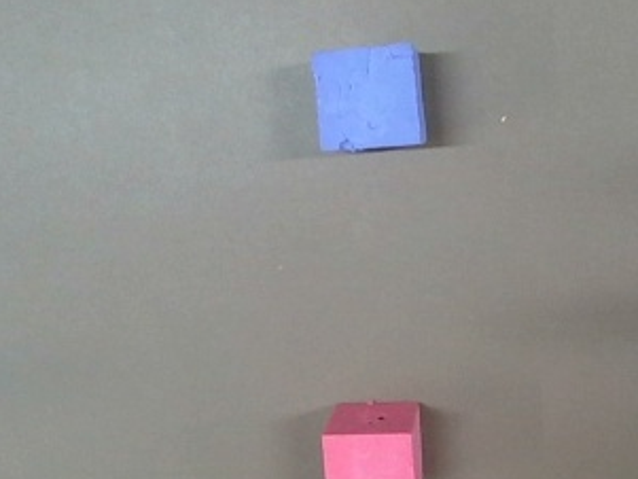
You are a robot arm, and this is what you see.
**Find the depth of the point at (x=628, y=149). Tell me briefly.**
Approximately 20.8 in.

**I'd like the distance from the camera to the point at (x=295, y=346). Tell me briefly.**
The point at (x=295, y=346) sits about 23.3 in away.

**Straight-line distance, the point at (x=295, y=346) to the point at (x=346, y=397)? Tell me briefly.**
Best guess: 2.0 in.

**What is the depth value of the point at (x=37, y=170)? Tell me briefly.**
23.9 in, roughly.

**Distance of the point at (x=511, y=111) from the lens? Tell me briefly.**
About 21.2 in from the camera.

